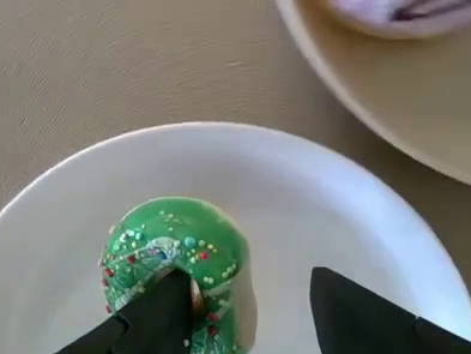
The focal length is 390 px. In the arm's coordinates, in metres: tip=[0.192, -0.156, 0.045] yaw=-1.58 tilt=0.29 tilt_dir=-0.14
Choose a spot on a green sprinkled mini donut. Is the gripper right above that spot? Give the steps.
Green sprinkled mini donut: pixel (179, 252)
Going straight down, the gripper lands at: (259, 287)
Gap right in the picture ≈ -0.021 m
Gap up in the picture ≈ 0.012 m
Picture right, in the arm's axes = (cos(yaw), sin(yaw)) = (cos(-1.58), sin(-1.58)) = (-0.009, -1.000)
Picture up, in the arm's axes = (-sin(yaw), cos(yaw)) = (1.000, -0.009)
Move = gap right × picture right + gap up × picture up = -0.021 × (-0.009, -1.000) + 0.012 × (1.000, -0.009) = (0.012, 0.021) m
New position = tip + move = (0.192, -0.156) + (0.012, 0.021) = (0.204, -0.135) m
Length of the move = √(0.012² + 0.021²) = 0.024 m
Lined up (within 0.02 m)? 0.024 ≥ 0.02, so no
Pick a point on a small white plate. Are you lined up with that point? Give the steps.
Small white plate: pixel (352, 204)
Going straight down, the gripper lands at: (259, 287)
Gap right in the picture ≈ 0.037 m
Gap up in the picture ≈ 0.022 m
Picture right, in the arm's axes = (cos(yaw), sin(yaw)) = (cos(-1.58), sin(-1.58)) = (-0.009, -1.000)
Picture up, in the arm's axes = (-sin(yaw), cos(yaw)) = (1.000, -0.009)
Move = gap right × picture right + gap up × picture up = 0.037 × (-0.009, -1.000) + 0.022 × (1.000, -0.009) = (0.022, -0.037) m
New position = tip + move = (0.192, -0.156) + (0.022, -0.037) = (0.214, -0.193) m
Length of the move = √(0.022² + (-0.037)²) = 0.043 m
Lined up (within 0.02 m)? 0.043 ≥ 0.02, so no
